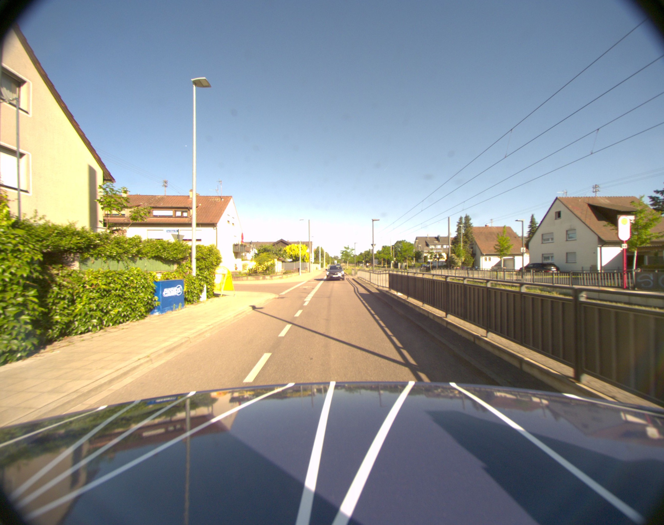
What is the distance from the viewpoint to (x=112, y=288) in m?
5.57

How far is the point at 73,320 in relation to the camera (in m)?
4.75

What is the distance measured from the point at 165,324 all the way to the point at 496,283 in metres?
18.6

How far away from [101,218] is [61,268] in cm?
848

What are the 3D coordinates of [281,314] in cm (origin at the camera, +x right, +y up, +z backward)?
(-180, -170, -812)

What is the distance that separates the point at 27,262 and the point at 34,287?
1.52 feet

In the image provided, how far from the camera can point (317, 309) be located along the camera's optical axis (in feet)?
28.9

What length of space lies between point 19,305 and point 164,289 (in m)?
3.67

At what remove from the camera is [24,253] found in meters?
3.80

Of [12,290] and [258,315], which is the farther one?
[258,315]

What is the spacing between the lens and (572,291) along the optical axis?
10.9 m

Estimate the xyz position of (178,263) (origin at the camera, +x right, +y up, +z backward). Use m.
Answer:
(-5.74, 0.05, -8.66)

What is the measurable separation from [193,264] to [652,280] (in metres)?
19.4

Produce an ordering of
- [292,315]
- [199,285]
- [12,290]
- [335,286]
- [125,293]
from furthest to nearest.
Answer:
[335,286], [199,285], [292,315], [125,293], [12,290]

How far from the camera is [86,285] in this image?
5.06 meters

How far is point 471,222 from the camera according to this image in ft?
153

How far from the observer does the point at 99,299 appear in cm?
523

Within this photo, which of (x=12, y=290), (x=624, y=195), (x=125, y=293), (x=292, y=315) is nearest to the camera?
(x=12, y=290)

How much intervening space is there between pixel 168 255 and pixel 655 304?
1657cm

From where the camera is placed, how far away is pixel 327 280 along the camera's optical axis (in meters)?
24.6

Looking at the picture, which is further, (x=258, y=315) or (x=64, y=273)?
(x=258, y=315)

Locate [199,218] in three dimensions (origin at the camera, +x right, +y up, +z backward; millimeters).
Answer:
(-15991, 5546, -27916)

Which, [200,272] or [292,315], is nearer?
[292,315]
